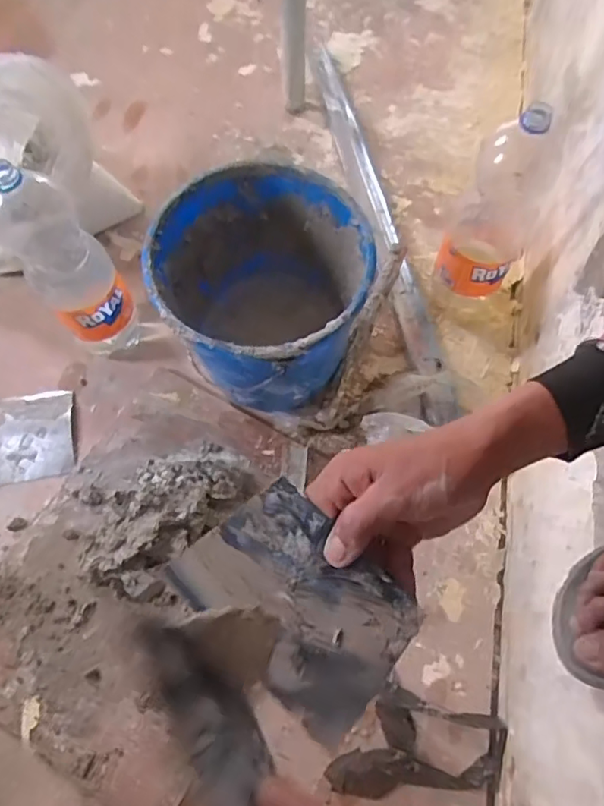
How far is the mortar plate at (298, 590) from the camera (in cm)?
33.9
